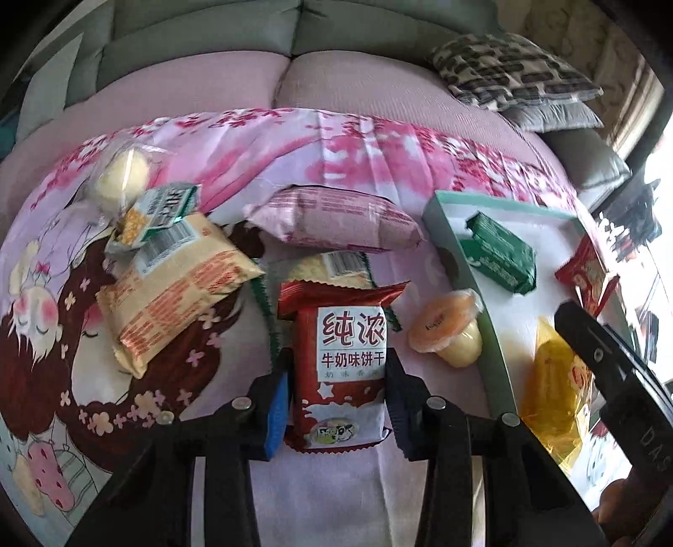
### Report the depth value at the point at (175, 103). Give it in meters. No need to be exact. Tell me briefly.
0.29 metres or so.

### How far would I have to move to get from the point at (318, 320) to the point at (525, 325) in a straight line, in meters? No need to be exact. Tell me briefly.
Looks like 0.18 metres.

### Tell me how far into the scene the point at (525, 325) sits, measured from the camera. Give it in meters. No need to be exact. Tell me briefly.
0.17 metres.

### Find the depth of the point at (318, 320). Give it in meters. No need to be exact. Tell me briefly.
Depth: 0.10 metres.

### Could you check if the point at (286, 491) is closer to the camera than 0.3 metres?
yep

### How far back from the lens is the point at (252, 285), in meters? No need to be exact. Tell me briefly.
0.15 metres.

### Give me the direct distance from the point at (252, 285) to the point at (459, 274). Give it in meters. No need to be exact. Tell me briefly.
Around 0.14 metres, point to point.

